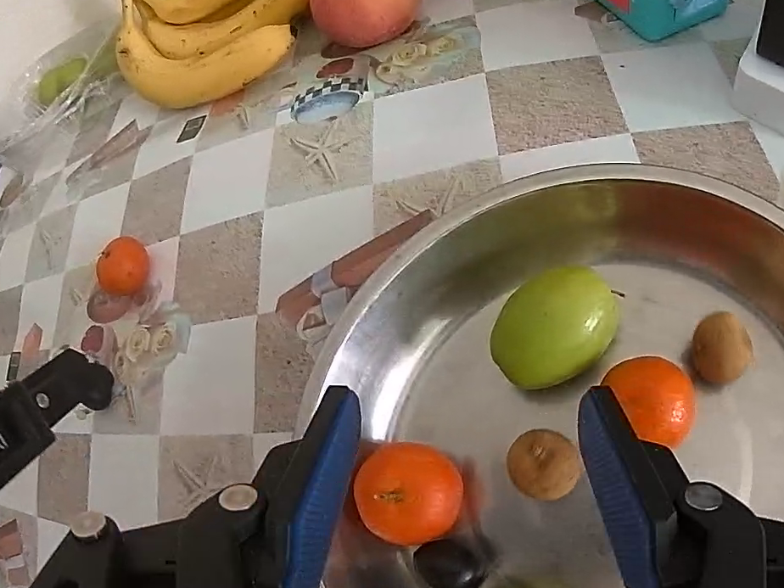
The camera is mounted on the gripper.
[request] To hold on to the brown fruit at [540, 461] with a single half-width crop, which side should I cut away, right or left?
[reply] left
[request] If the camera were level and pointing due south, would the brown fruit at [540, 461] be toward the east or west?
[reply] west
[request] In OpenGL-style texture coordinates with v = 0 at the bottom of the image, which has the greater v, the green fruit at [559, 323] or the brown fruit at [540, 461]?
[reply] the green fruit
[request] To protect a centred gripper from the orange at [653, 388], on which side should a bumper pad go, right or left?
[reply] right
